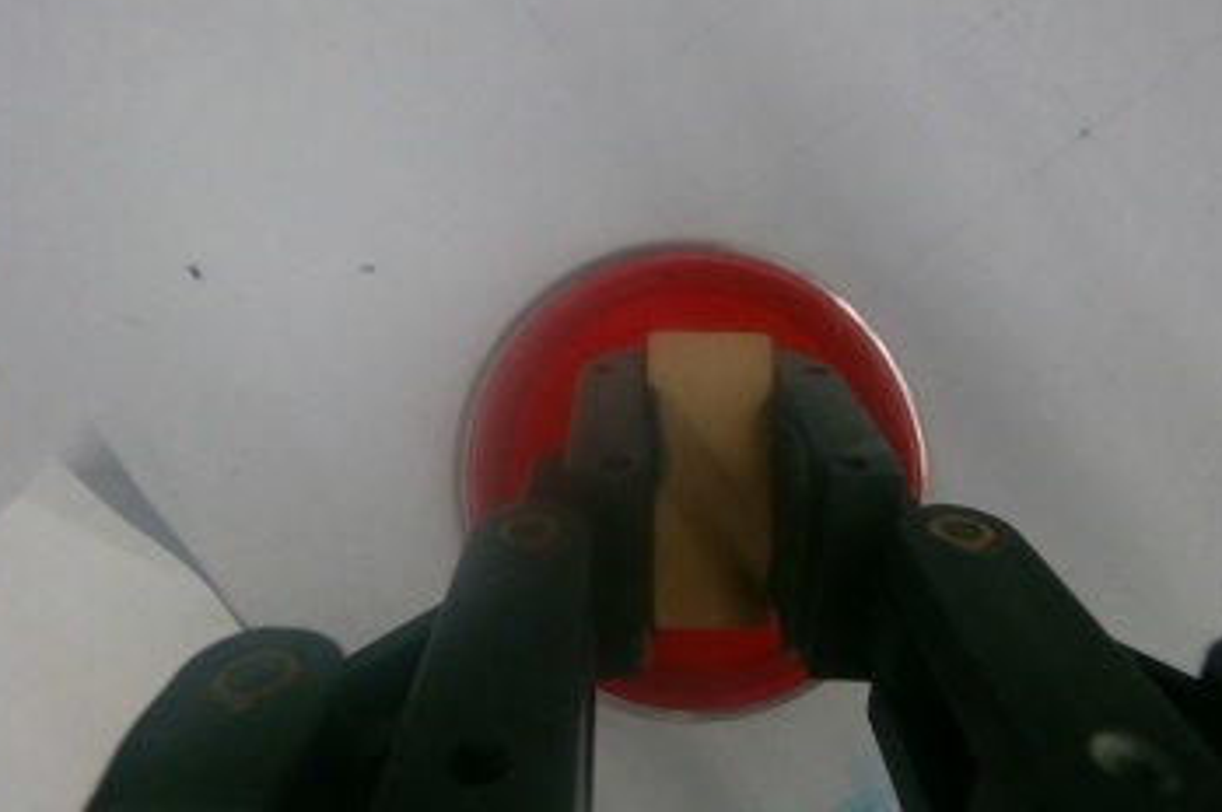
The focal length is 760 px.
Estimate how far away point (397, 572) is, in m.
0.135
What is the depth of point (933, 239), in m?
0.148
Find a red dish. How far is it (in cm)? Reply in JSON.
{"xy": [537, 383], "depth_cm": 12.7}
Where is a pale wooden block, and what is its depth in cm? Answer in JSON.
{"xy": [709, 498], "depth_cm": 9.3}
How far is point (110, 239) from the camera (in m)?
0.138
